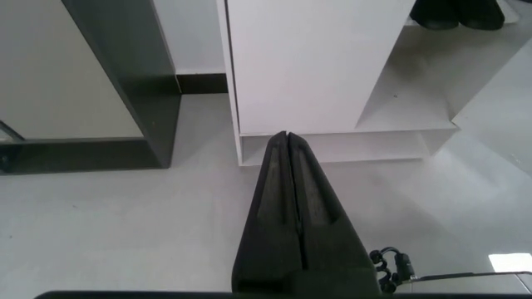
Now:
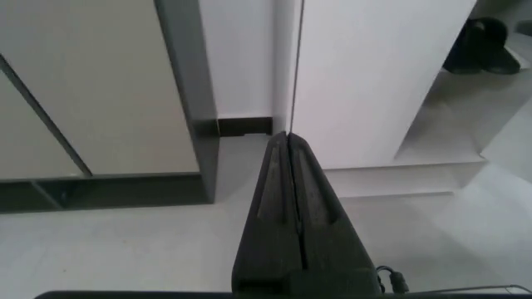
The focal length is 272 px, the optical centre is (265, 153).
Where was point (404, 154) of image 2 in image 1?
[369, 120]
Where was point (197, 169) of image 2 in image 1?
[141, 134]
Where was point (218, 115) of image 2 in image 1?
[175, 71]
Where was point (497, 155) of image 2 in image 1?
[469, 122]
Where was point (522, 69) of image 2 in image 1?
[507, 23]
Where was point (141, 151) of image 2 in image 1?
[71, 115]
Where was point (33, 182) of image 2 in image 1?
out of view
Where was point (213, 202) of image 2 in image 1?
[168, 166]
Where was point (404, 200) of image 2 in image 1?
[370, 166]
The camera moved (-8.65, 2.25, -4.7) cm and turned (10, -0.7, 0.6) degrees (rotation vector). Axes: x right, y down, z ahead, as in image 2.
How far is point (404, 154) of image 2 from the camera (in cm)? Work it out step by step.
Match in image 1: (369, 120)
Lens distortion: small
With the camera's turn undone = (369, 120) rotated by (-10, 0.7, -0.6) degrees = (372, 167)
Shift in x = 372 − 404 = -32 px
Pixels from centre = 372 − 265 = 107 px
Depth = (focal length × move right − pixels from centre × move ahead) ÷ shift = (272 × (-8.65) − 107 × (-4.7)) ÷ (-32) = (-2352.8 − (-502.9)) ÷ (-32) = -1849.9 ÷ (-32) = 57.8 cm
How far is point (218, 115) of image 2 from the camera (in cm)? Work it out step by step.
Match in image 1: (175, 71)
Lens distortion: small
With the camera's turn undone = (175, 71) rotated by (-10, 0.7, -0.6) degrees = (181, 122)
Shift in x = 181 − 218 = -37 px
Pixels from centre = 181 − 265 = -84 px
Depth = (focal length × move right − pixels from centre × move ahead) ÷ shift = (272 × (-8.65) − (-84) × (-4.7)) ÷ (-37) = (-2352.8 − 394.8) ÷ (-37) = -2747.6 ÷ (-37) = 74.3 cm
